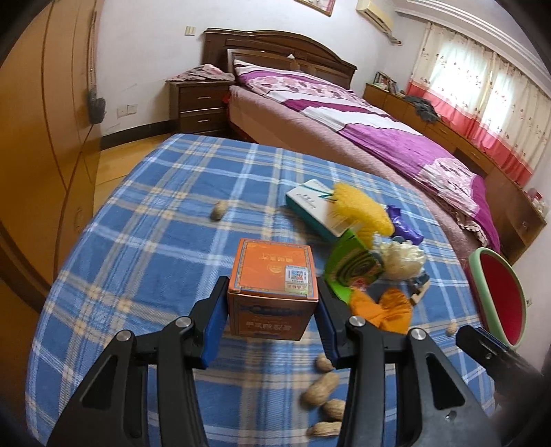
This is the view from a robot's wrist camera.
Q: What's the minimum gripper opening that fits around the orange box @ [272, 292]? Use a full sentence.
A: The orange box @ [272, 292] has a width of 1.7 inches.
